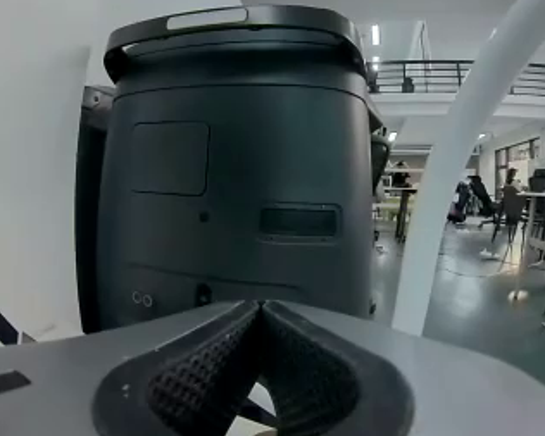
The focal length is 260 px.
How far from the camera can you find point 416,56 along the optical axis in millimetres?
4955

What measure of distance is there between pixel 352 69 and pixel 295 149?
7.02 inches

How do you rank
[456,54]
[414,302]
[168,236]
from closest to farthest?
1. [414,302]
2. [168,236]
3. [456,54]

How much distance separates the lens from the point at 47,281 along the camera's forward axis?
36.4cm

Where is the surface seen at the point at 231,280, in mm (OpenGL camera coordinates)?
(-64, -100, -412)

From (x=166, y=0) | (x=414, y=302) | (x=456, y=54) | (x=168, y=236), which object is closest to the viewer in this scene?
(x=414, y=302)

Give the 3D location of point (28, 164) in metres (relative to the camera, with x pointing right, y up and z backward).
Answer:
(-0.384, 0.070, -0.310)

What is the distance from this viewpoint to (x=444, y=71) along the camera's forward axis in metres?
4.233

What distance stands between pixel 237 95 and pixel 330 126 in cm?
15.7

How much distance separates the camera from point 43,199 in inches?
13.60

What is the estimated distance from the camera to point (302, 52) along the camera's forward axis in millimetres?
364

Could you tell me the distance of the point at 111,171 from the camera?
0.441 metres

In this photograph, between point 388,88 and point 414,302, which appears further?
point 388,88

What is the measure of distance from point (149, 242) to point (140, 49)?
1.123ft

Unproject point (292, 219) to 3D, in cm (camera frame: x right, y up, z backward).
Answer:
(3.0, -0.3, -39.7)

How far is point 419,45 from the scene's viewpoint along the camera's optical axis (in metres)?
4.664

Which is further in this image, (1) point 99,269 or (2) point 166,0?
(2) point 166,0

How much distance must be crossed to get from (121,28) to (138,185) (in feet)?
0.930

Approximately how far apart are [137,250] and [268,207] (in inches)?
9.83

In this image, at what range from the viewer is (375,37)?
15.784 feet

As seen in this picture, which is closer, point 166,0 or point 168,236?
point 168,236

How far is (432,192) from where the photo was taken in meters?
0.097

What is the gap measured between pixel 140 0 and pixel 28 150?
171.7 centimetres
